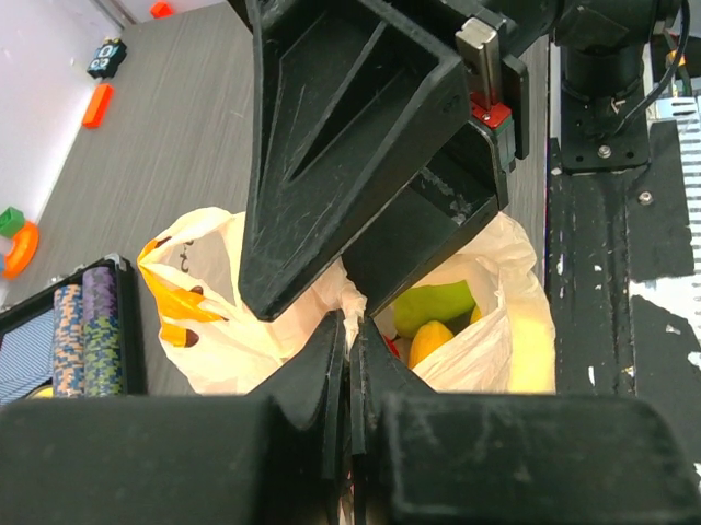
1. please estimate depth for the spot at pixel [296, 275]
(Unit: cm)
12.0 cm or so.
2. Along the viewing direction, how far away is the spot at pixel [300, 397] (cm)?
Maybe 8.0 cm.
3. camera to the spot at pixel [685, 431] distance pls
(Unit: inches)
About 12.6 in.
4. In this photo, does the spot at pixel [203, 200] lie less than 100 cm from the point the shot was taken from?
Yes
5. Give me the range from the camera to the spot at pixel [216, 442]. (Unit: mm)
Approximately 32 mm.
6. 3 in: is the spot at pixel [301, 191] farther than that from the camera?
Yes
